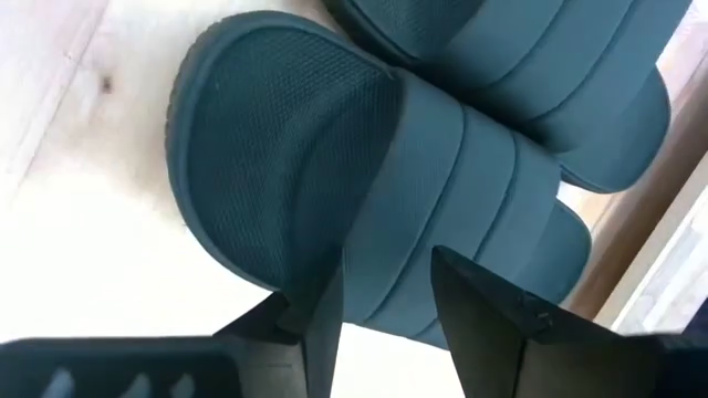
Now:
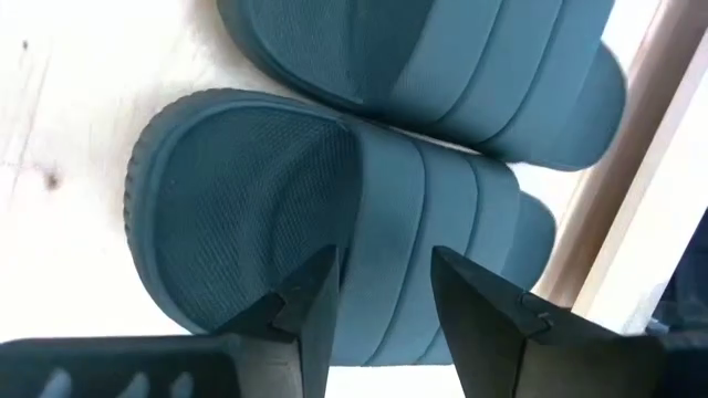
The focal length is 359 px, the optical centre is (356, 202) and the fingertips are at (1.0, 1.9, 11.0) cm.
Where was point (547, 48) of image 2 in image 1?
[612, 40]
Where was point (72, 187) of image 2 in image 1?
[124, 92]
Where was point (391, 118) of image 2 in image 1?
[441, 80]
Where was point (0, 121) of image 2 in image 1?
[72, 14]
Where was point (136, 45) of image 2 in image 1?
out of view
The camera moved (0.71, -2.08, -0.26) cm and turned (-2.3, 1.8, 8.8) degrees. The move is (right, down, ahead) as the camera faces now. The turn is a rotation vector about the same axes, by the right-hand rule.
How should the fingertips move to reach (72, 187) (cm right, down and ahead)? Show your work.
Match in image 1: (124, 92)
Lens distortion: small
With the camera's turn undone = (124, 92) rotated by (2.3, -1.8, -8.8) degrees = (89, 113)
Shift in y = 113 - 187 = -74 px
Pixels from centre = 113 - 202 = -89 px
Depth = (focal length * move down - pixels from centre * move ahead) / shift = (359 * (-2.08) - (-89) * (-0.26)) / (-74) = (-746.72 - 23.14) / (-74) = -769.86 / (-74) = 10.4 cm
Right of the camera ≈ -8.4 cm
Down from the camera ≈ -0.4 cm
Offset = (right, down, depth) - fingertips = (-8.4, -0.4, 10.4) - (1.0, 1.9, 11.0) = (-9.4, -2.3, -0.6) cm
Would the fingertips close on that exact spot? no
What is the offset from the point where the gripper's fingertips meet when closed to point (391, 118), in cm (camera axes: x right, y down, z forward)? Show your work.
Match in image 1: (441, 80)
Lens distortion: small
With the camera's turn undone = (441, 80) rotated by (2.3, -1.8, -8.8) degrees = (410, 54)
Shift in y = 54 - 118 = -64 px
Pixels from centre = 54 - 202 = -148 px
Depth = (focal length * move down - pixels from centre * move ahead) / shift = (359 * (-2.08) - (-148) * (-0.26)) / (-64) = (-746.72 - 38.48) / (-64) = -785.2 / (-64) = 12.3 cm
Right of the camera = (x - centre x) * depth / focal length = (391 - 356) * 12.3 / 359 = 1.2 cm
Down from the camera = (y - centre y) * depth / focal length = (118 - 202) * 12.3 / 359 = -2.9 cm
Offset = (right, down, depth) - fingertips = (1.2, -2.9, 12.3) - (1.0, 1.9, 11.0) = (0.2, -4.8, 1.3) cm
Would the fingertips close on that exact spot? no
